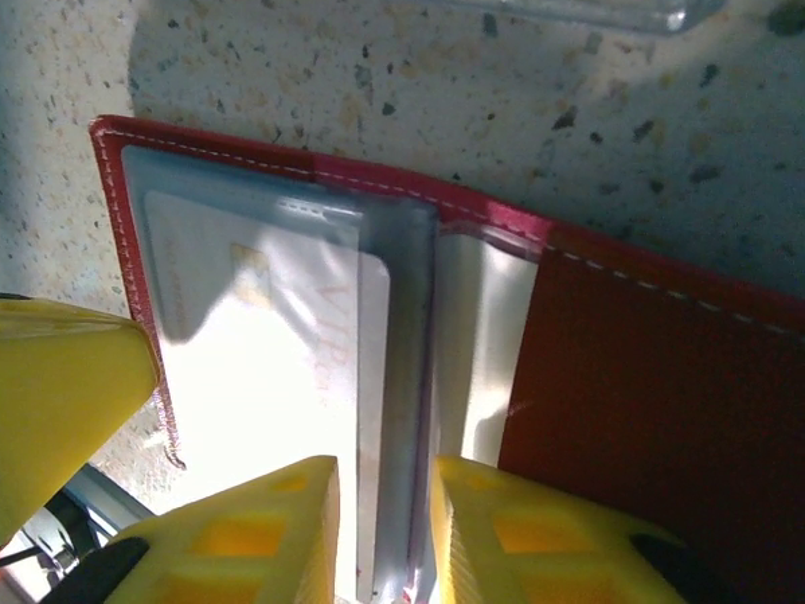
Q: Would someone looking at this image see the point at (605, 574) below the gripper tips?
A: Yes.
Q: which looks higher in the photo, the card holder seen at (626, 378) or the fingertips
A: The card holder seen at (626, 378).
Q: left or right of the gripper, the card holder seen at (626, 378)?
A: Right.
